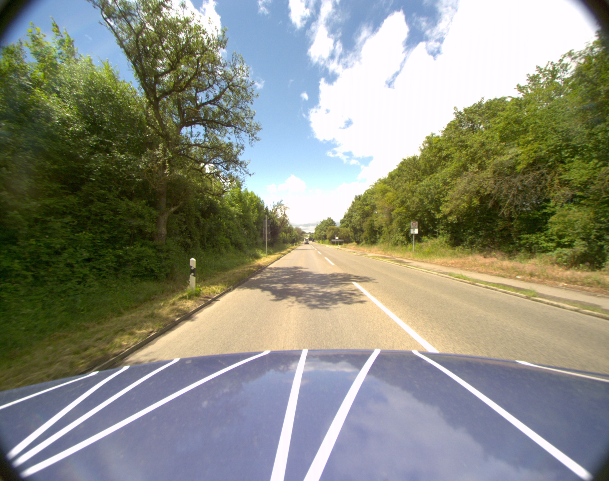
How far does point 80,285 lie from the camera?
5.72m

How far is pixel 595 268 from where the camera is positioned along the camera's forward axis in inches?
284

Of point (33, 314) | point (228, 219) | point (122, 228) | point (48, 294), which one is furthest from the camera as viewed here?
point (228, 219)

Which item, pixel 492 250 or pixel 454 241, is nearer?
pixel 492 250

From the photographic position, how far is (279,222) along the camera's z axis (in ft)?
155

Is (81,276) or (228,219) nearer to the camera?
(81,276)

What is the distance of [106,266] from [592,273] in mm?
15693

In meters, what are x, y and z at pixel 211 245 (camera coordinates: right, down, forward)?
(-6.87, 0.16, 15.52)

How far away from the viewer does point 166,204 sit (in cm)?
851

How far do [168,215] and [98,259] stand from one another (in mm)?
2752

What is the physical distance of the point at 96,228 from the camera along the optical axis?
672 cm

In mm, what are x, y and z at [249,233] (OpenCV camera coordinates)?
(-6698, -1177, 25675)

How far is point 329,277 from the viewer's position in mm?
9386

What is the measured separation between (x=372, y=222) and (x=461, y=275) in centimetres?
2166

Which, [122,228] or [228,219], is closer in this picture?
[122,228]

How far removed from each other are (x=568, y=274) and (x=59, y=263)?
49.0ft

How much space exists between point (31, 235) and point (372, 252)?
2717 cm

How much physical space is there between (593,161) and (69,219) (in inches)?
680

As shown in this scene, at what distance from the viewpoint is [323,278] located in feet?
30.1

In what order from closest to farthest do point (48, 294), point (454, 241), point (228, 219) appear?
point (48, 294) < point (454, 241) < point (228, 219)

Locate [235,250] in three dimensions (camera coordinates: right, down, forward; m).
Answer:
(-5.97, 0.69, 18.28)

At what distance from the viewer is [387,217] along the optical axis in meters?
26.1

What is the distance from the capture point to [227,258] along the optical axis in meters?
15.9
